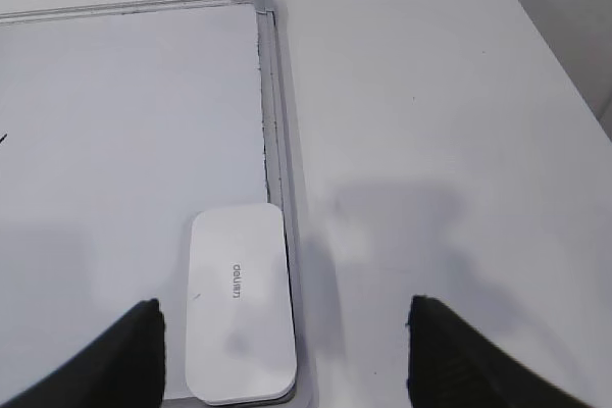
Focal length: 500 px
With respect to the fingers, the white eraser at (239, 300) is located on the left.
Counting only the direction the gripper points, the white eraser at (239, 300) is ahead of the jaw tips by 0.148 m.
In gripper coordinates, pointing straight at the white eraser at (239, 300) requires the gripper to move down.
